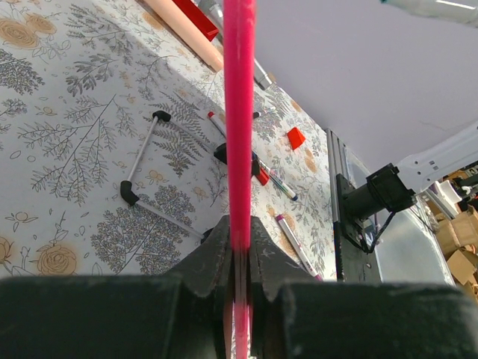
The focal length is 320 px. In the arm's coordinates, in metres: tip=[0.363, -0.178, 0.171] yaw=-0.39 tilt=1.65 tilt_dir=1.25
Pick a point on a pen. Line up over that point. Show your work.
Pen: pixel (284, 226)
Where the gripper would land: (240, 223)
Error right in the picture: about 0.211 m
Error up in the picture: about 0.201 m
Picture right, in the arm's axes = (cos(yaw), sin(yaw)) = (cos(-0.39), sin(-0.39)) = (0.925, -0.380)
Picture up, in the arm's axes = (-sin(yaw), cos(yaw)) = (0.380, 0.925)
Move = error right * picture right + error up * picture up = 0.211 * (0.925, -0.380) + 0.201 * (0.380, 0.925) = (0.272, 0.106) m
Goal = tip + move = (0.363, -0.178) + (0.272, 0.106) = (0.635, -0.072) m
Distance to move = sqrt(0.272^2 + 0.106^2) = 0.292 m
Lined up already (within 0.02 m)? 0.292 >= 0.02, so no
